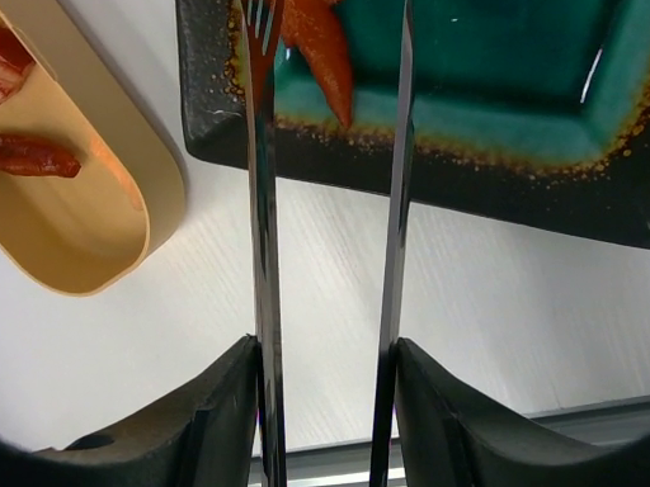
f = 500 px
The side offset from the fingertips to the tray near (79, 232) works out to 14.6 cm to the left.
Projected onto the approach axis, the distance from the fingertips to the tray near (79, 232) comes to 12.9 cm.
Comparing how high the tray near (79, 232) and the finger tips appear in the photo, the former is higher.
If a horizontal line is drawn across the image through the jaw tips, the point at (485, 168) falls above it.
